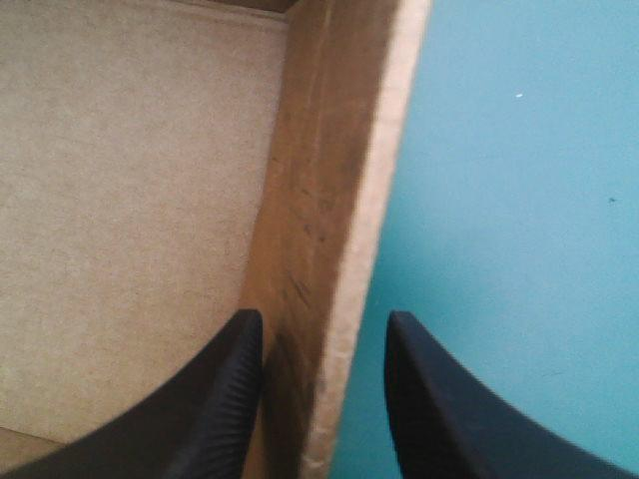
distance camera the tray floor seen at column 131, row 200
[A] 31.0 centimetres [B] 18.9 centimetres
B
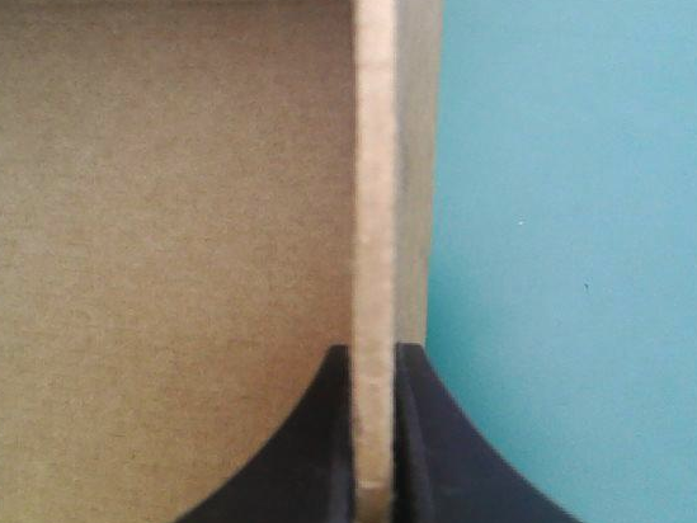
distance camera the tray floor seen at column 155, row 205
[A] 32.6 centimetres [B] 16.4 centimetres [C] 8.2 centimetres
B
